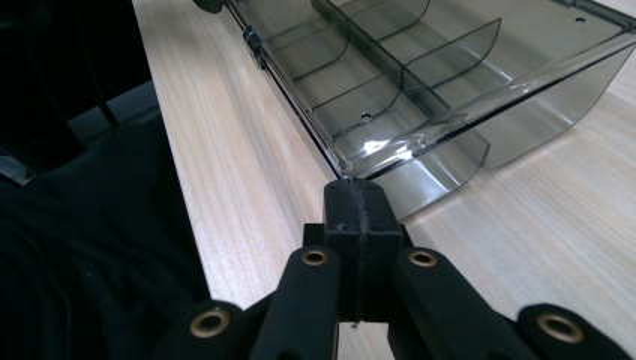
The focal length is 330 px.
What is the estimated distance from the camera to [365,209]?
0.084 m

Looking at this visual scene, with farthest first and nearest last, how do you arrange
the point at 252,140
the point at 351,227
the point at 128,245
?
the point at 128,245 → the point at 252,140 → the point at 351,227

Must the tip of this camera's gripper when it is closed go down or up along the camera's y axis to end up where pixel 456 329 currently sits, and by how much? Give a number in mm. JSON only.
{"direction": "down", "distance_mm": 17}

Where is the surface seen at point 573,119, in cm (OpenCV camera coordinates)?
(11.8, -2.8, 14.9)

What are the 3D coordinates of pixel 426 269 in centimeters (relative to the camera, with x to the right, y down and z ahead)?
(2.2, 1.8, 6.6)

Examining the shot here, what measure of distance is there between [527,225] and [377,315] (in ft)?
0.302

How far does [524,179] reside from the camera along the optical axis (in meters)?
0.144

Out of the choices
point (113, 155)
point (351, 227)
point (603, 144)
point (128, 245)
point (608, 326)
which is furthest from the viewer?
point (113, 155)

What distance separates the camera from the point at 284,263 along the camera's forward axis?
145mm

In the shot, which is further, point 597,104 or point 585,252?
point 597,104

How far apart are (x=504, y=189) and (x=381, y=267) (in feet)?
0.319

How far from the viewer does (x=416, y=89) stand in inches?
7.22

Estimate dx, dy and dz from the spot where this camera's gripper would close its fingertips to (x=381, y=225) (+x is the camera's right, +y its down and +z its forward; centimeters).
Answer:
(0.6, 0.4, -3.6)

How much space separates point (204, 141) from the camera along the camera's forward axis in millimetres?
200

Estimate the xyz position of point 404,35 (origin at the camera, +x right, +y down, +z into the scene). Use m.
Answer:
(0.058, -0.097, 0.217)

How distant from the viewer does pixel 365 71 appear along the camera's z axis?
20.4 cm

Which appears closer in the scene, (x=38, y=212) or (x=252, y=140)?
(x=252, y=140)

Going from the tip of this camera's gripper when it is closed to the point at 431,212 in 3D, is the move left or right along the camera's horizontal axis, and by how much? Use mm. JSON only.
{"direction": "right", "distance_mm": 42}

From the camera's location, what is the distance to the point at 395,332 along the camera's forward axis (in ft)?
0.235

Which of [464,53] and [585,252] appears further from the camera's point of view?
[464,53]

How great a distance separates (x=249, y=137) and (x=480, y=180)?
0.414ft

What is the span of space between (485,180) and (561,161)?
35mm

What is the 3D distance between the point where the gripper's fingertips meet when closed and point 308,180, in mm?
57

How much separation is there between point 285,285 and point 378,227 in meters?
0.026

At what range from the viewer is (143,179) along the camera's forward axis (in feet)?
0.883

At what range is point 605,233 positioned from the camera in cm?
12.5

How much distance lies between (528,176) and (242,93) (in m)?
0.172
